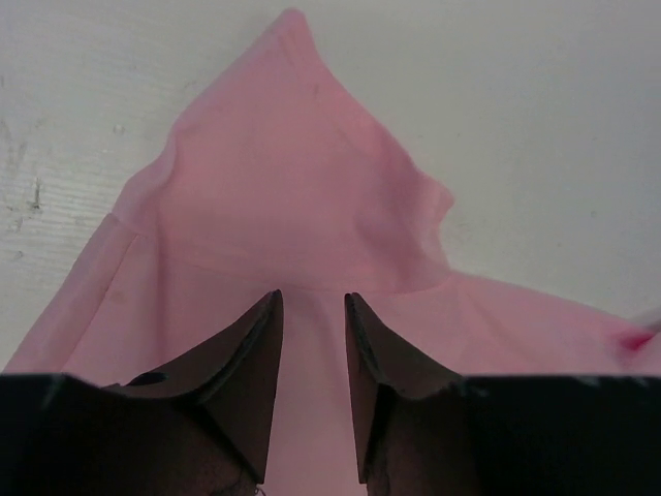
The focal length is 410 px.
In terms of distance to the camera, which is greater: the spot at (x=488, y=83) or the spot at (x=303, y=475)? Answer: The spot at (x=488, y=83)
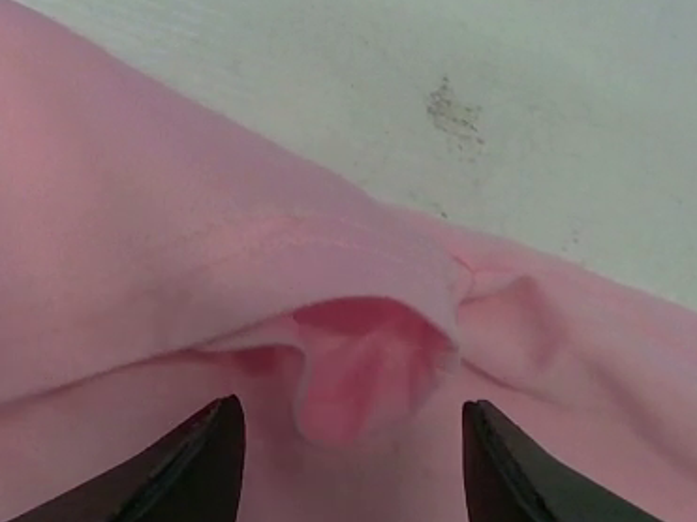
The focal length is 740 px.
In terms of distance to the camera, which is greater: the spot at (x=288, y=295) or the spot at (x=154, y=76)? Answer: The spot at (x=154, y=76)
